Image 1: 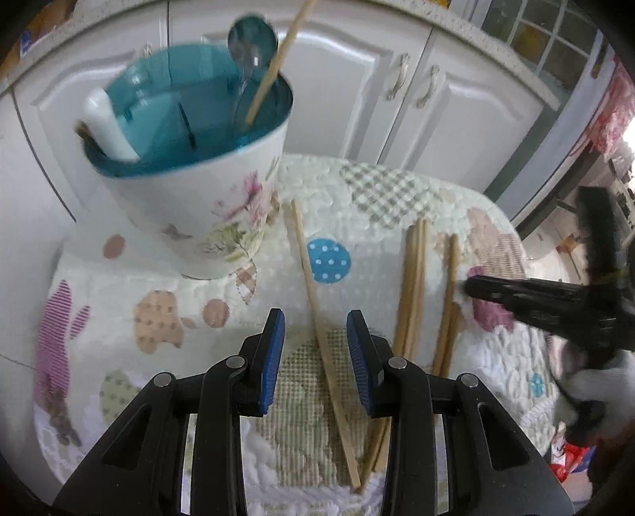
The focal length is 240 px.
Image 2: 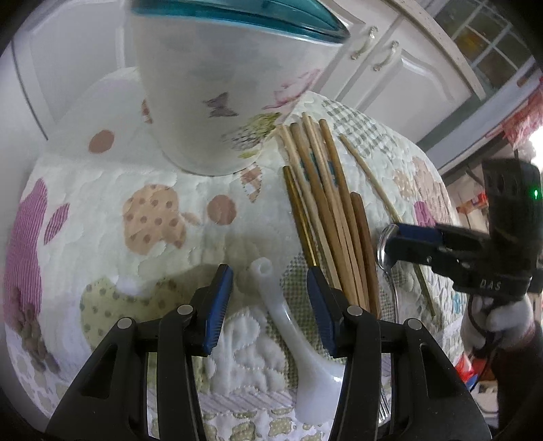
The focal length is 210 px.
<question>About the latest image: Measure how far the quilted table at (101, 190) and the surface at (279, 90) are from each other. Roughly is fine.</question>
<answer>13cm.</answer>
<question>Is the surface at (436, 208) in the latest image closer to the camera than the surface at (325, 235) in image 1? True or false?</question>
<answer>False.</answer>
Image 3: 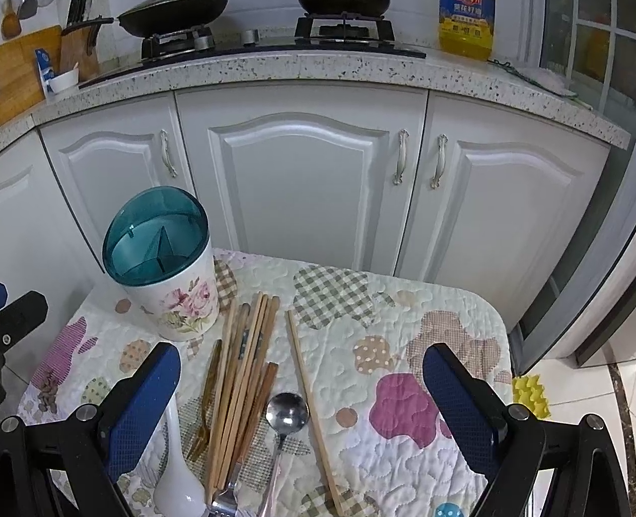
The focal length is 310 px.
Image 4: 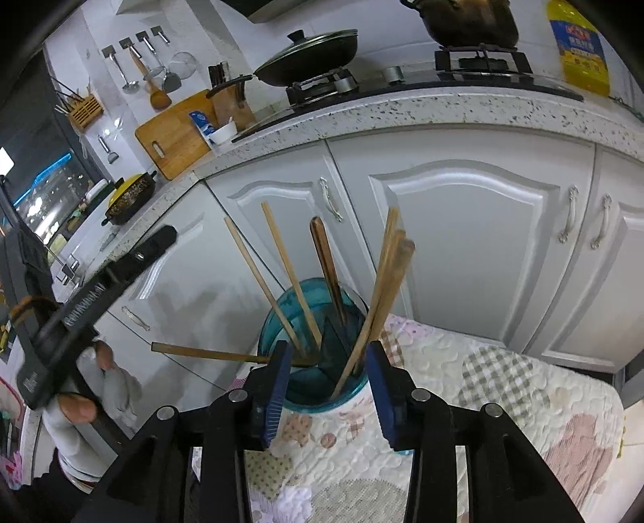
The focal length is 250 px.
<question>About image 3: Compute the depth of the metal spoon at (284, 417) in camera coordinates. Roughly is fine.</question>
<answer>25cm.</answer>
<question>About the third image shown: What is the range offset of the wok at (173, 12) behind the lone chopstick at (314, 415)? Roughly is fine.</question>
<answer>23cm.</answer>
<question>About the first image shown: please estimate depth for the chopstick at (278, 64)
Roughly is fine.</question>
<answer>11cm.</answer>
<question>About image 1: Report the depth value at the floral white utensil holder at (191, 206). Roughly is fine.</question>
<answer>10cm.</answer>
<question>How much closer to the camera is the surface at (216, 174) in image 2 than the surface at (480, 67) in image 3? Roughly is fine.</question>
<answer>32cm.</answer>
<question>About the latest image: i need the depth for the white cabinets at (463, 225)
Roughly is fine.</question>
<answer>37cm.</answer>
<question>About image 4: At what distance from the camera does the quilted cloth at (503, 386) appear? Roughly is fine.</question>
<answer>22cm.</answer>
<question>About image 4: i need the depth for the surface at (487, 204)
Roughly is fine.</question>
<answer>32cm.</answer>
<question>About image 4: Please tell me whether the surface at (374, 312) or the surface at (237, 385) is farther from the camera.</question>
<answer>The surface at (237, 385).</answer>
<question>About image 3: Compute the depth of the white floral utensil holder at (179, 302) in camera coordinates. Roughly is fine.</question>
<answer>28cm.</answer>
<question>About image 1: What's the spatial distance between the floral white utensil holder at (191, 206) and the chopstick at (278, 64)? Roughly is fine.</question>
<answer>10cm.</answer>
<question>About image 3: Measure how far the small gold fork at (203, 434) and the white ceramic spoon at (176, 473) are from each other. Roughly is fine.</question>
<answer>5cm.</answer>
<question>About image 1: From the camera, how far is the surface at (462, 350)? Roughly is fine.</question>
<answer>18cm.</answer>
